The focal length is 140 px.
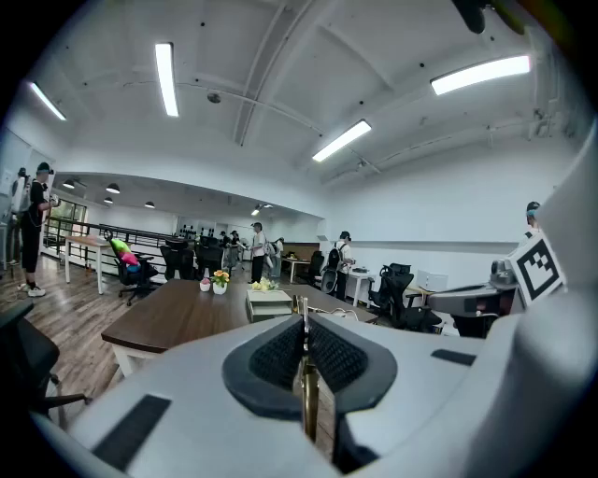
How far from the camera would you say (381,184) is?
2.65 m

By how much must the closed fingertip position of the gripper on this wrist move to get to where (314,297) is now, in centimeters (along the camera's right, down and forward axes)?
(9.1, 37.7, 91.2)

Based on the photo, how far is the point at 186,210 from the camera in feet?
12.40

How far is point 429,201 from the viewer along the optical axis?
182.9cm

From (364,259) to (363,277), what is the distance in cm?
58.4

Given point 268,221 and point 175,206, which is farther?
point 268,221

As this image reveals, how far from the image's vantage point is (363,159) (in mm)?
2354

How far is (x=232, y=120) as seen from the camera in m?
2.24

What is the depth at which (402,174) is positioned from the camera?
225.7 cm

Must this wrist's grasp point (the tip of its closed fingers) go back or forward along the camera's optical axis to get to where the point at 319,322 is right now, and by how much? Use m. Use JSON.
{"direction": "back", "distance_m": 0.019}

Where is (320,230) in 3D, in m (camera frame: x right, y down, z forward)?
(0.549, -0.314, 4.083)

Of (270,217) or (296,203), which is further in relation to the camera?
(270,217)

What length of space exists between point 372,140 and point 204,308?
3.13 metres

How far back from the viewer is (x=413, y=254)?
6.798 ft

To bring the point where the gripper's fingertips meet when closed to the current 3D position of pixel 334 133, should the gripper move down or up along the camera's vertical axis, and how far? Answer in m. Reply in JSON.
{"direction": "up", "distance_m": 2.056}

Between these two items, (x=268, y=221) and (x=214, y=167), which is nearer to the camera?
(x=214, y=167)

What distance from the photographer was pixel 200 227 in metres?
4.09

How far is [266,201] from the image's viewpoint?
318.4 cm

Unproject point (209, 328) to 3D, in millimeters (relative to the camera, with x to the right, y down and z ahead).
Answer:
(-346, 331, 426)

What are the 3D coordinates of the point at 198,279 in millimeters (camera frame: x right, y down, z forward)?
(-1676, 635, 1958)

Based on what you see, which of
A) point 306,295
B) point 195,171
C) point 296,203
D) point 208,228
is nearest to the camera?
point 306,295

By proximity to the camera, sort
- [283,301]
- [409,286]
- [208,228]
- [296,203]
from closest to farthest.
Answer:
1. [283,301]
2. [409,286]
3. [296,203]
4. [208,228]

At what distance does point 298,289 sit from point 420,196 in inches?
100.13

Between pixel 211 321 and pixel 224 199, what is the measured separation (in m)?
4.96

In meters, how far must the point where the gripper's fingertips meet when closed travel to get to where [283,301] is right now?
0.69

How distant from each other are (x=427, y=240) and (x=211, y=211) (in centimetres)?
572.5

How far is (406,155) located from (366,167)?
2.894 feet
